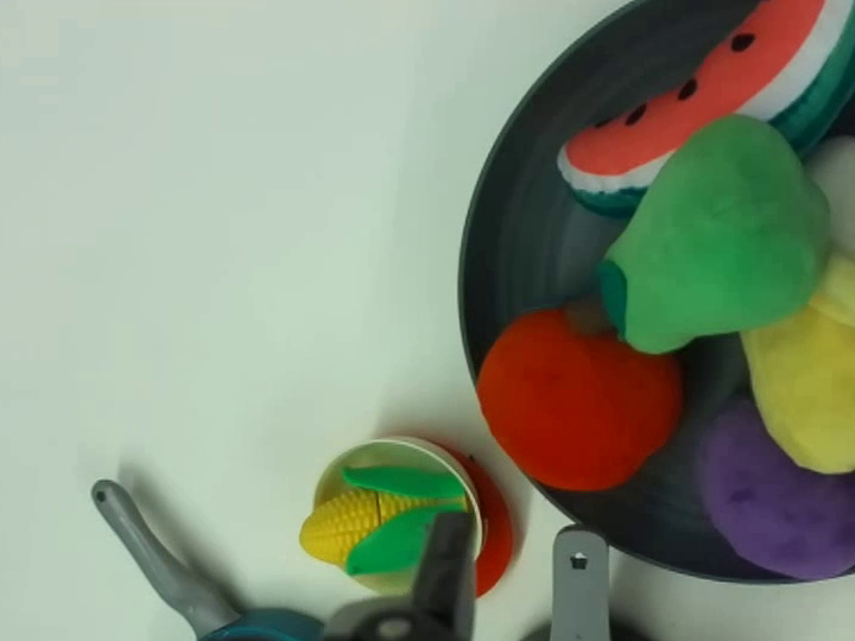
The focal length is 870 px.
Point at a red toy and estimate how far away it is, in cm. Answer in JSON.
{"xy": [581, 402], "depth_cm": 33.0}
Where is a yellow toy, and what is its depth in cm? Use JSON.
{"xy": [824, 392], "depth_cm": 30.2}
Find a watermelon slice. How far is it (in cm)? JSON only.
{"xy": [710, 90], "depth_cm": 29.7}
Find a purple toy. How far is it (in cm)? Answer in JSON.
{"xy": [795, 497], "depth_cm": 33.8}
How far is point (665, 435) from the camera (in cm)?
35.0
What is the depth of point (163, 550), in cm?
46.6
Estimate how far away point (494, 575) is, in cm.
43.5
